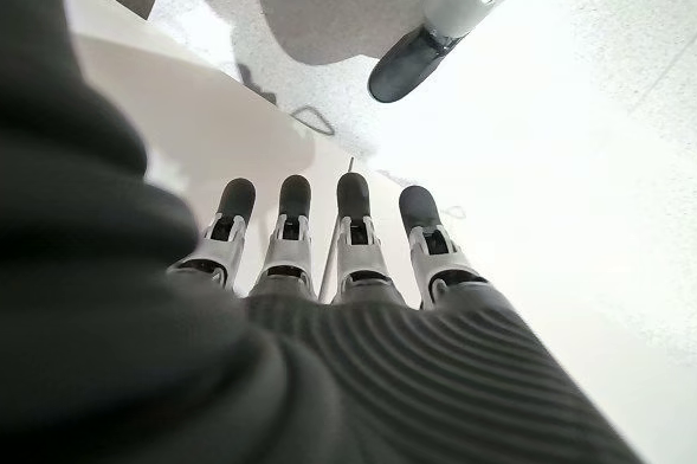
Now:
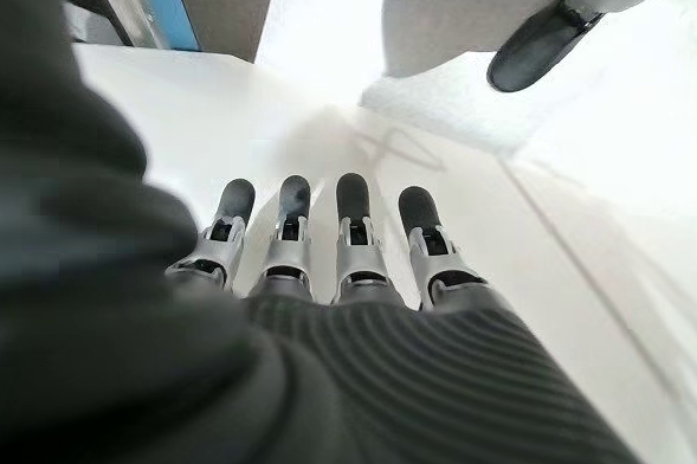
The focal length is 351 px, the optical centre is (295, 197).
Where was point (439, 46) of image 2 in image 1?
[328, 45]
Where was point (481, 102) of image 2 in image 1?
[356, 105]
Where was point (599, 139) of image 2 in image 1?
[444, 157]
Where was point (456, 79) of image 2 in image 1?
[338, 79]
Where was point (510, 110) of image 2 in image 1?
[379, 118]
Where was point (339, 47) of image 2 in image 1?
[237, 22]
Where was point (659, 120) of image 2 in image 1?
[492, 149]
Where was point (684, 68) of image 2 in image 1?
[519, 108]
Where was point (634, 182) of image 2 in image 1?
[466, 199]
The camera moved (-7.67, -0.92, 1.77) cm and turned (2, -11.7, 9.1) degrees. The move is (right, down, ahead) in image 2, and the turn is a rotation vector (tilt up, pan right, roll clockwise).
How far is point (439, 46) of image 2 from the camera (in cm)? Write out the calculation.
Same point in image 1: (328, 45)
Lens distortion: small
Corrected for the turn = (328, 45) rotated by (-2, 11.7, -9.1) degrees = (377, 45)
Shift in x = 377 - 439 = -62 px
Pixels from centre = 377 - 295 = 82 px
Depth = (focal length · move right - pixels from centre · move ahead) / shift = (351 · (-7.67) - 82 · 1.77) / (-62) = (-2692.17 - 145.14) / (-62) = -2837.31 / (-62) = 45.8 cm
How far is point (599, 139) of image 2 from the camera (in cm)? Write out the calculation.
Same point in image 1: (444, 157)
Lens distortion: small
Corrected for the turn = (444, 157) rotated by (-2, 11.7, -9.1) degrees = (528, 134)
Shift in x = 528 - 599 = -71 px
Pixels from centre = 528 - 295 = 233 px
Depth = (focal length · move right - pixels from centre · move ahead) / shift = (351 · (-7.67) - 233 · 1.77) / (-71) = (-2692.17 - 412.41) / (-71) = -3104.58 / (-71) = 43.7 cm
